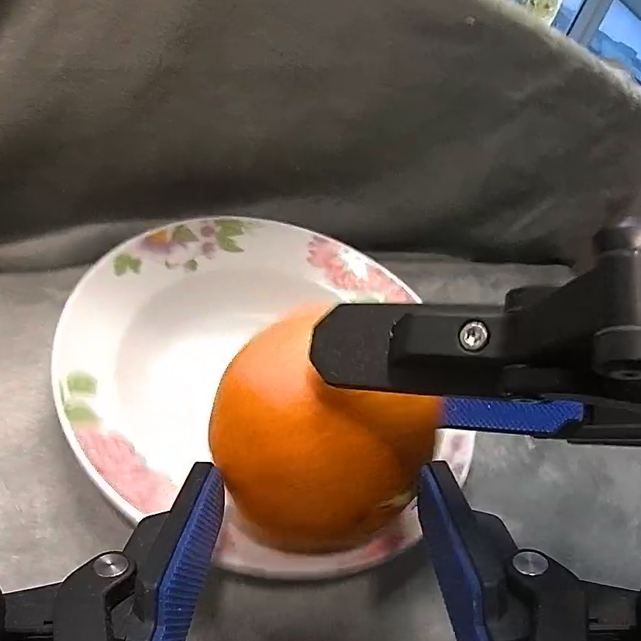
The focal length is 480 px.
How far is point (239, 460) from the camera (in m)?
0.117
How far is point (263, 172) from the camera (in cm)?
24.9
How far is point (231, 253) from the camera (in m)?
0.238
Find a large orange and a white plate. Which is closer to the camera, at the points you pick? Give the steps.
Large orange: at (315, 463), depth ≈ 11.0 cm
White plate: at (152, 326), depth ≈ 20.2 cm
Depths: 11.0 < 20.2
Closer: large orange
